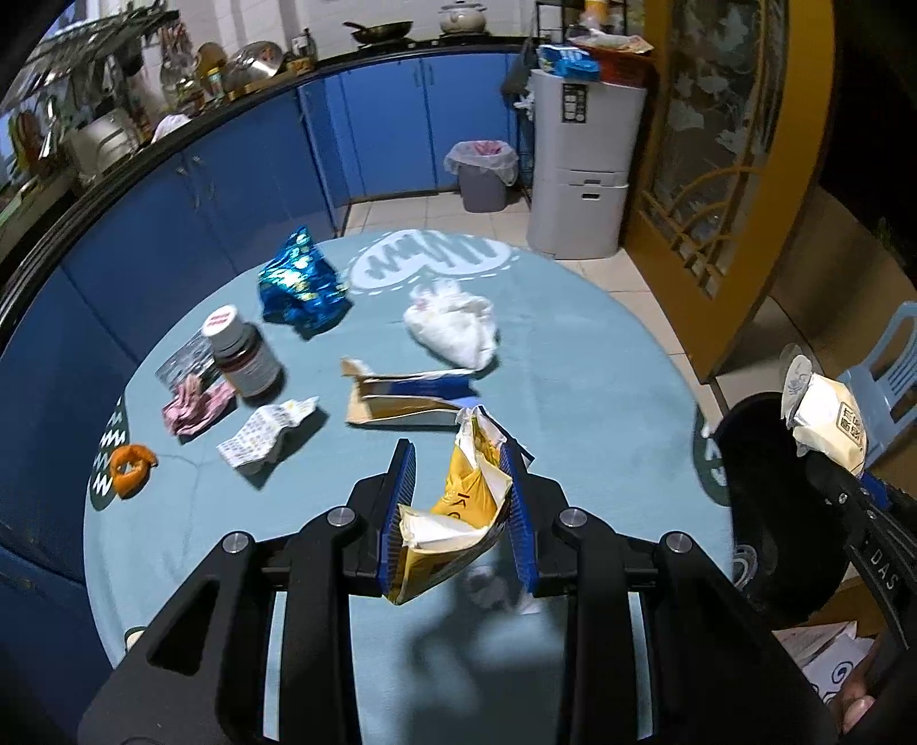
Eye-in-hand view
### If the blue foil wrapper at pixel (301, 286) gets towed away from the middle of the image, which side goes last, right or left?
Right.

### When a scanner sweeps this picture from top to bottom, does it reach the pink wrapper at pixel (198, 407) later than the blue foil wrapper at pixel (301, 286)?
Yes.

